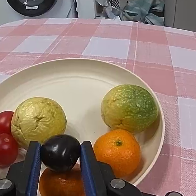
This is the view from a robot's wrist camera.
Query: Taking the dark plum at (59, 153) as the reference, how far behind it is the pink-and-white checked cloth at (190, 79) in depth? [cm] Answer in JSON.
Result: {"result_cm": 15.4}
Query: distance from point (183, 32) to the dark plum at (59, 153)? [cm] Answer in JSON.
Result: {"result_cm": 40.7}
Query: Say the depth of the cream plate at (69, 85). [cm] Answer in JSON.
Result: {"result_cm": 24.5}
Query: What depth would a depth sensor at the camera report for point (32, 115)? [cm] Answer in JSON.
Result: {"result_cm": 14.7}
